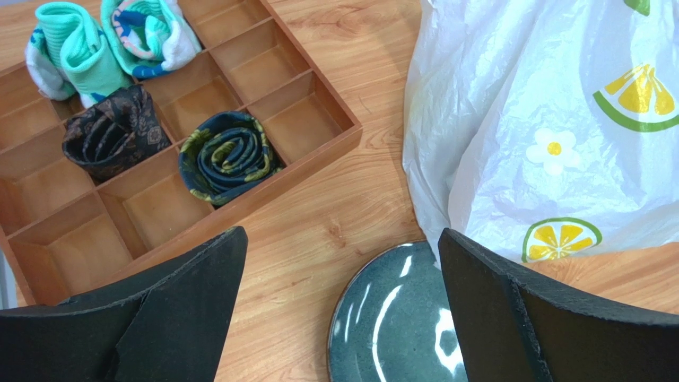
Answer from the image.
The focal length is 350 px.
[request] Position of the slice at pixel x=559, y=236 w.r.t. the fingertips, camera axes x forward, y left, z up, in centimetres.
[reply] (14.6, -18.7, -1.8)
